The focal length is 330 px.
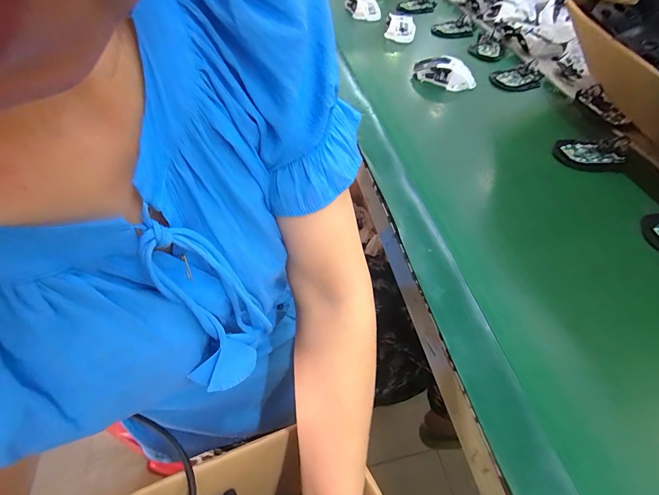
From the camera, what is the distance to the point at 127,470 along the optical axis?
848 millimetres

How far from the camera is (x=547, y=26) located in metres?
0.751

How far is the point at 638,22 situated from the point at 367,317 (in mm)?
591

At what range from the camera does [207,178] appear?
196 mm

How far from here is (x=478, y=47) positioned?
2.378 ft

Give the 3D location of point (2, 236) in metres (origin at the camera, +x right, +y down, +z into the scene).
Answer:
(-0.132, -0.004, 0.134)

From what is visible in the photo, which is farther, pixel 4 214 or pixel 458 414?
pixel 458 414

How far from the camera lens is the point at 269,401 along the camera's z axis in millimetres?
403

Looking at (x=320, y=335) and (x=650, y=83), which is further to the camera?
(x=650, y=83)

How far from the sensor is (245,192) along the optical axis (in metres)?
0.215

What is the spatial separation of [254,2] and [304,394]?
0.277 meters

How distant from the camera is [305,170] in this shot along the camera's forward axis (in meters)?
0.232

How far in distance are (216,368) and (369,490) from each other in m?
0.165

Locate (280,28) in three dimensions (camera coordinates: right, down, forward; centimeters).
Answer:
(-2.5, -11.2, 16.9)

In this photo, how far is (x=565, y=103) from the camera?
2.076 feet

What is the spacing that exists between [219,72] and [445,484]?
1.045 meters

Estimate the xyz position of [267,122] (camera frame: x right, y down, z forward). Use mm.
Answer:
(-38, -75, 200)

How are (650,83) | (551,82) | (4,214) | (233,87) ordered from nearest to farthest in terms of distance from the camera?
(4,214)
(233,87)
(650,83)
(551,82)

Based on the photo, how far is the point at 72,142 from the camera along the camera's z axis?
144 mm

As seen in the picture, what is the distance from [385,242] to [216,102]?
0.956ft

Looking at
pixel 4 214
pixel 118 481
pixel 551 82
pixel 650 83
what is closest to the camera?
pixel 4 214

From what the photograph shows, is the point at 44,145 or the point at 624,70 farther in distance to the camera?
the point at 624,70

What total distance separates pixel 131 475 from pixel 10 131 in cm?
102.6
